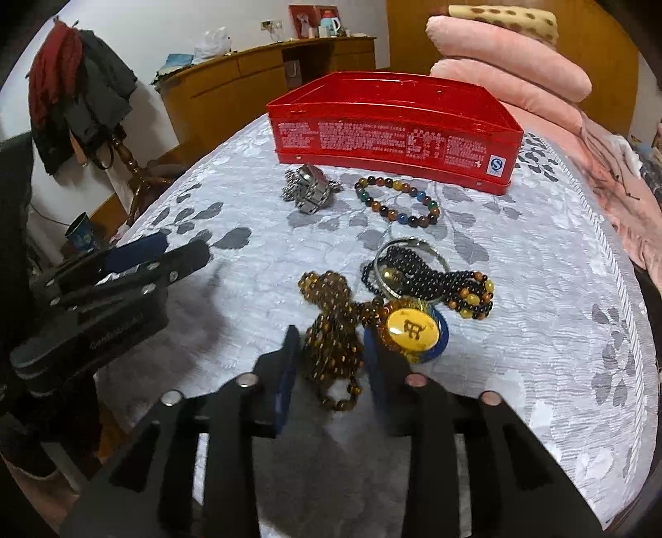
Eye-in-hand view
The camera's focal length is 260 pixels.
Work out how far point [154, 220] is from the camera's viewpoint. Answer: 22.3 cm.
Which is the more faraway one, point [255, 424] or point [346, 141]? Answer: Point [346, 141].
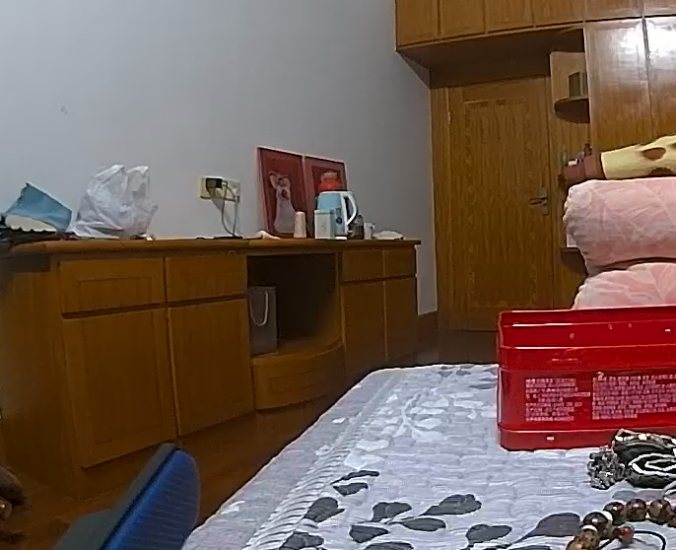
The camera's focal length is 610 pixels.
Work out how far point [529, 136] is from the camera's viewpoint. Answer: 401.7 cm.
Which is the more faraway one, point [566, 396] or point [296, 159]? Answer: Point [296, 159].
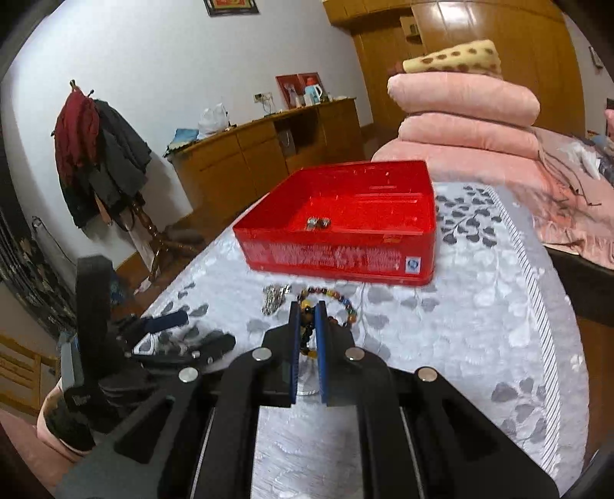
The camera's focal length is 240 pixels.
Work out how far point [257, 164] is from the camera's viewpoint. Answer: 173.6 cm.
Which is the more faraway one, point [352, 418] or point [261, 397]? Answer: Point [352, 418].
